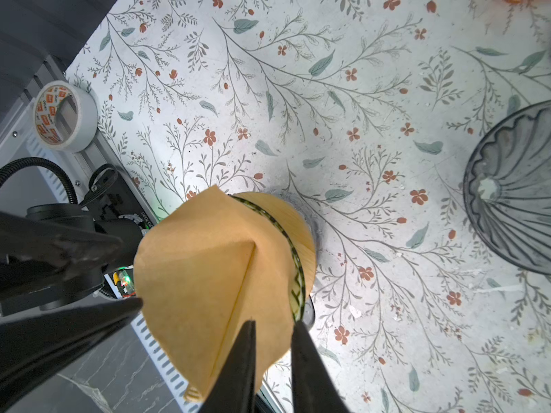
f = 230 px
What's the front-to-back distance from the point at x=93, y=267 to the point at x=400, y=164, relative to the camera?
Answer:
152 mm
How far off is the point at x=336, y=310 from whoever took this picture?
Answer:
274 mm
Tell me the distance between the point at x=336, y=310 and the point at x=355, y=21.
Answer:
308 mm
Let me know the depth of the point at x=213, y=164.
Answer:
303 mm
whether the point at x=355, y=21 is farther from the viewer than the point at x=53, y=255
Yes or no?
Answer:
yes
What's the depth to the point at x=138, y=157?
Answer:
329 mm
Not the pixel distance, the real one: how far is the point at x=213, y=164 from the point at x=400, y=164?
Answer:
224 mm
